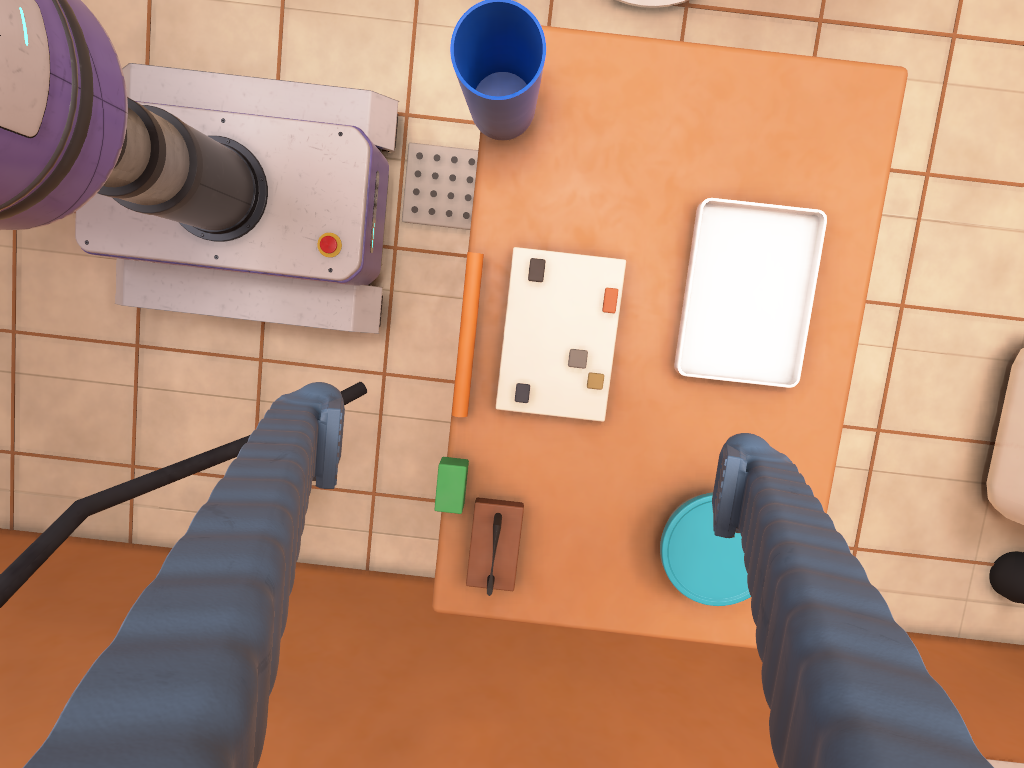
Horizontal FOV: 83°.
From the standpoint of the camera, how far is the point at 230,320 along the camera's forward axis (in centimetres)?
137.8

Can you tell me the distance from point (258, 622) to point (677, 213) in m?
0.546

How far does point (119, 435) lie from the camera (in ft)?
4.641

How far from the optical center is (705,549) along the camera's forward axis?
563 millimetres

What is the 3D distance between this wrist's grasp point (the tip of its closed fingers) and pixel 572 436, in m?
0.291

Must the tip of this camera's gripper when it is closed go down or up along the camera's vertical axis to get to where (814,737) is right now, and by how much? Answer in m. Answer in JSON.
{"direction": "down", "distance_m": 0.021}

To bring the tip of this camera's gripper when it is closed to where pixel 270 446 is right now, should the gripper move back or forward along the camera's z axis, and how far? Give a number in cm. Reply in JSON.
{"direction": "back", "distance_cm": 10.7}

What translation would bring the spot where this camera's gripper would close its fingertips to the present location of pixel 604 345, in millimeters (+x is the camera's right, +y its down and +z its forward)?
(82, -73, 261)

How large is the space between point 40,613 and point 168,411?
0.483 meters

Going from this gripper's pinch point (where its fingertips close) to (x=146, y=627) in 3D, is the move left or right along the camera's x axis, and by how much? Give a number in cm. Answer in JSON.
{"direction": "left", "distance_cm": 6.5}

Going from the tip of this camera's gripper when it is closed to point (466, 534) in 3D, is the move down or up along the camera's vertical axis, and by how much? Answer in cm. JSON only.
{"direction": "down", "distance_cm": 12.2}

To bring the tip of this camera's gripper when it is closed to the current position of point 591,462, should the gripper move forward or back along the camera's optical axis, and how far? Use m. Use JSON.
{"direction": "forward", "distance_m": 0.289}

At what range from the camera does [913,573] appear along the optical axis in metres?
1.429

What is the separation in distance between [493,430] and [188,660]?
507 millimetres

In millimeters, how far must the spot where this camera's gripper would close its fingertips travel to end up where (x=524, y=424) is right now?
285

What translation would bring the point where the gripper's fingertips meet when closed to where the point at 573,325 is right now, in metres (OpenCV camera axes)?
(0.051, -0.092, 0.259)

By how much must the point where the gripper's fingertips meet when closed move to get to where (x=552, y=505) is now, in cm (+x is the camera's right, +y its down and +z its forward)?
(3.3, 9.1, 29.4)

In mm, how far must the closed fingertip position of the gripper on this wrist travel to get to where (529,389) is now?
265

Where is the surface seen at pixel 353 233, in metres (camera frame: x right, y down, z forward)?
(-0.308, -0.292, 1.116)

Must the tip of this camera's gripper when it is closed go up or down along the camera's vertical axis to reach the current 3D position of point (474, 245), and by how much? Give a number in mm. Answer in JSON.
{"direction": "up", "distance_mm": 172}
